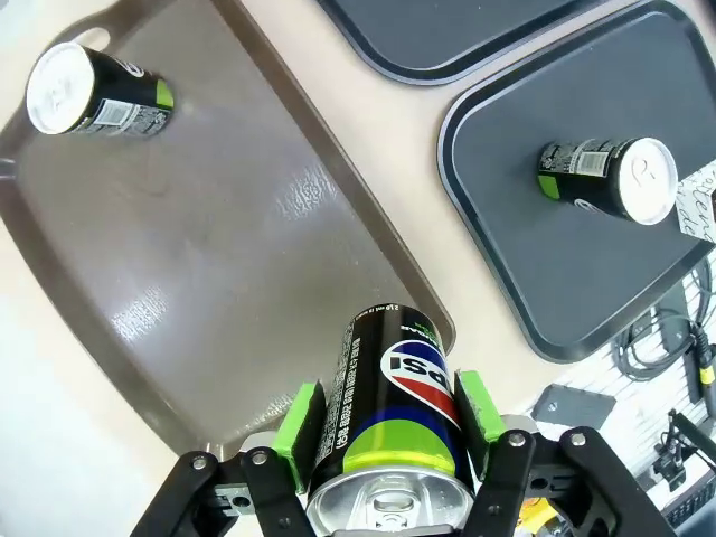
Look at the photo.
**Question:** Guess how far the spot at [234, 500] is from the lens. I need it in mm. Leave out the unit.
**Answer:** 94

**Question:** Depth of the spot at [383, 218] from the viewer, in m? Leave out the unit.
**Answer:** 0.285

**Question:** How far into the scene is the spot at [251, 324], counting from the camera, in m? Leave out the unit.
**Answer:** 0.328

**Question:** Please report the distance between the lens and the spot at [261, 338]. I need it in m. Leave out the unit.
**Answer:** 0.333

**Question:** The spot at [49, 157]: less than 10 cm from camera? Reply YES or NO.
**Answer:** NO.

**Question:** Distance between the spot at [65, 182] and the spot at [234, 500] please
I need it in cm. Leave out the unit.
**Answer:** 32.6

